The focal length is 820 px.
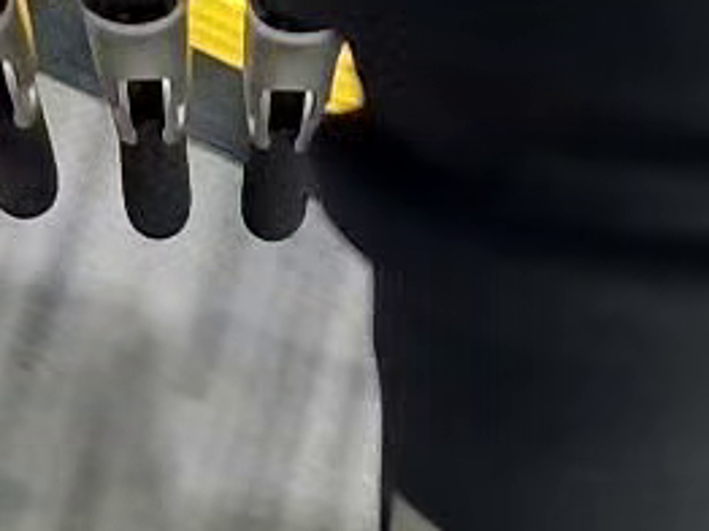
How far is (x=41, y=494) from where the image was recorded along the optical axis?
51.5 cm

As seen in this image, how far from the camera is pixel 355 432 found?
622mm

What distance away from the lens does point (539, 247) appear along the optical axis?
0.069 meters

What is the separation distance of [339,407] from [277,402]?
5.1 cm

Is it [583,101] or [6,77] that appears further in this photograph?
[6,77]

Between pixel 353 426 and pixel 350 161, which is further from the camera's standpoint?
pixel 353 426

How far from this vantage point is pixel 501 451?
0.078 m

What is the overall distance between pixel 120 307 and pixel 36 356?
0.070 metres

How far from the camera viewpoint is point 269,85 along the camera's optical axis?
15.3 cm

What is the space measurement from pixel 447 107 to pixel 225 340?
0.548 metres

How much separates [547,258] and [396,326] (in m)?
0.018

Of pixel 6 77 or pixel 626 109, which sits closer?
pixel 626 109

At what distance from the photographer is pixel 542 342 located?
0.234 ft

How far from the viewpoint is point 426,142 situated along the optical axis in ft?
0.243

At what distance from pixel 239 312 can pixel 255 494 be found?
137mm

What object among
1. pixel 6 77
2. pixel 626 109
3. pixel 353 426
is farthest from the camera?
pixel 353 426

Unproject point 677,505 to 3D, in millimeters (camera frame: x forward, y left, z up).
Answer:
(76, -29, -22)

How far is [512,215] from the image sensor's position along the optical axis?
70mm

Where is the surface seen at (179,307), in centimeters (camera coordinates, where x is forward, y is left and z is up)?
(59.8, 12.9, -3.0)

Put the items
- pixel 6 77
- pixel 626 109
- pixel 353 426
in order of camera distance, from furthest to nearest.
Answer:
pixel 353 426
pixel 6 77
pixel 626 109

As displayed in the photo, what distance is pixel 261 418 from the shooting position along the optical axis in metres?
0.595

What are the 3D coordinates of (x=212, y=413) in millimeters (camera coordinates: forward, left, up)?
(582, 103, -106)
